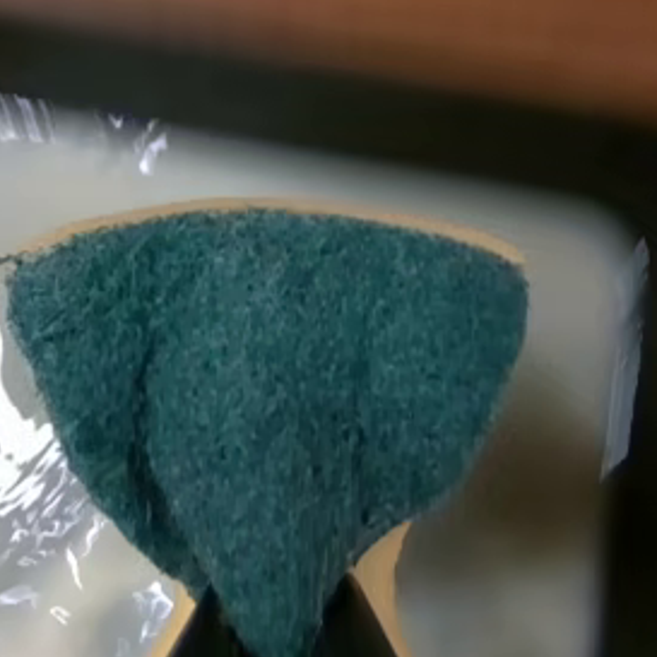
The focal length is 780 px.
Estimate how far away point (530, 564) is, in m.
0.165
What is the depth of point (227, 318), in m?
0.082
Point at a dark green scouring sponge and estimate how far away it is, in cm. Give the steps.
Location: (268, 347)
Edge pixels: (119, 526), (348, 217)
Size in the image = √((348 − 119)² + (526 − 217)²) = 385 px
True size ≈ 4.3 cm
Distance = focal length × true size / size in the image = 780 × 4.3 / 385 = 8.7 cm
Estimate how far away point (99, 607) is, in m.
0.165
